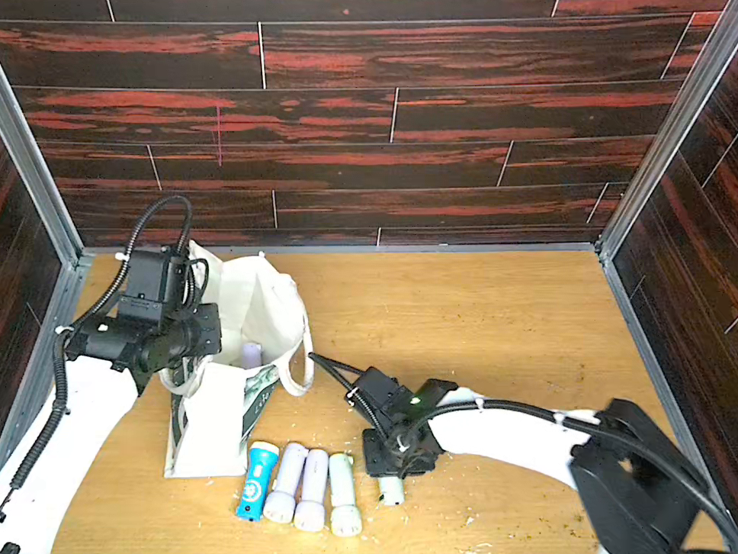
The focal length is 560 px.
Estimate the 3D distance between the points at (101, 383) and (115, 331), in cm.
5.9
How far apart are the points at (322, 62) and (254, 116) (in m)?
0.154
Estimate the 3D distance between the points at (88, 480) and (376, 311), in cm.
71.1
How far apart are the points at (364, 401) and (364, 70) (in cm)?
53.9
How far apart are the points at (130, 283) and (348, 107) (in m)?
0.573
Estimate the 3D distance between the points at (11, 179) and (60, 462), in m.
0.767
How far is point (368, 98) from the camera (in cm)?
95.2
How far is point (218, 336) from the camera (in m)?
0.707
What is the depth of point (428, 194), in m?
1.117
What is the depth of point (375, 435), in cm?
82.1
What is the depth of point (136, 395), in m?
0.550
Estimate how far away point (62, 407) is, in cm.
48.6
